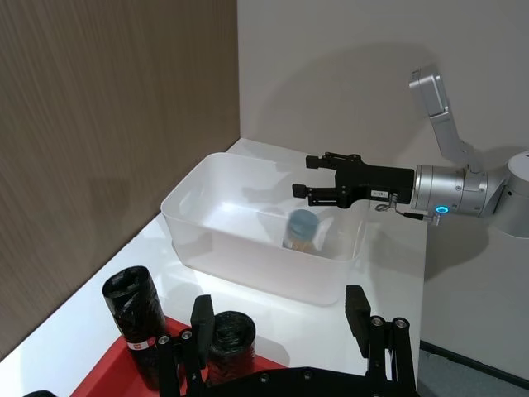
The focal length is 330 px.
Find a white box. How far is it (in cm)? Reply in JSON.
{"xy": [226, 214], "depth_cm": 64.5}
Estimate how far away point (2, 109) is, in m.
0.343
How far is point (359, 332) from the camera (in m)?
0.157
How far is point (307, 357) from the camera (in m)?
0.429
